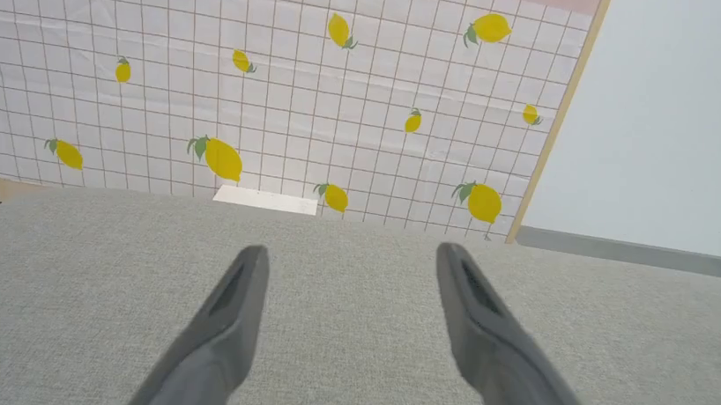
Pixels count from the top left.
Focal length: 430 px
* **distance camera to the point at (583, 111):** 1085 millimetres
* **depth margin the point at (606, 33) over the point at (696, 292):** 541 millimetres
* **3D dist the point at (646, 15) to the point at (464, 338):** 1166 millimetres
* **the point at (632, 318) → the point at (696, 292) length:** 142 millimetres
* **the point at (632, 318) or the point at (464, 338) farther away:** the point at (632, 318)
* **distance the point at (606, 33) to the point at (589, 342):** 904 millimetres
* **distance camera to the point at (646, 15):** 995 millimetres
